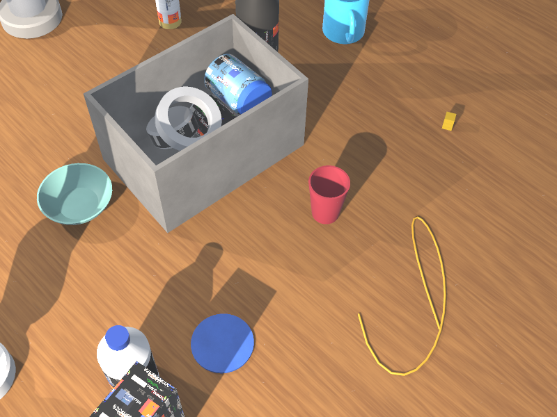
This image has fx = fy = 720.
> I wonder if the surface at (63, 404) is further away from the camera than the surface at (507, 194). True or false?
false
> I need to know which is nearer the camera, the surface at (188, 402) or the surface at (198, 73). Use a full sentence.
In the comparison between the surface at (188, 402) and the surface at (198, 73), the closer to the camera is the surface at (188, 402).
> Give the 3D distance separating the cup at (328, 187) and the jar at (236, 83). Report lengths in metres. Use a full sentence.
Measured in 3D, the distance from the cup at (328, 187) to the jar at (236, 83) is 0.24 m.
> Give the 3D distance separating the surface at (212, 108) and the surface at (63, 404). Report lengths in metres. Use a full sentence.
The straight-line distance between the surface at (212, 108) and the surface at (63, 404) is 0.52 m.
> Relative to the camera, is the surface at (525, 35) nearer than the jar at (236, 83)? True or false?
false
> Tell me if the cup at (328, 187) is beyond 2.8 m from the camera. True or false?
false
